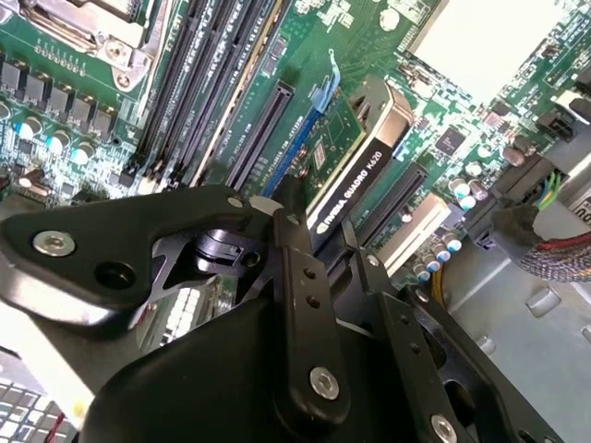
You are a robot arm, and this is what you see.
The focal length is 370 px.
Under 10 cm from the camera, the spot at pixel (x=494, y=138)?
No
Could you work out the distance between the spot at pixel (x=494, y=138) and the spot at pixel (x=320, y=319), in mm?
157 mm
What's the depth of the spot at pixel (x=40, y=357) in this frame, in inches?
2.4 in
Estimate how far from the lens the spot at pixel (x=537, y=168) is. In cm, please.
17.5 cm
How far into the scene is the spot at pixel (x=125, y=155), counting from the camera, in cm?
19.0 cm
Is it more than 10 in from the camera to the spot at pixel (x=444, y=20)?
No
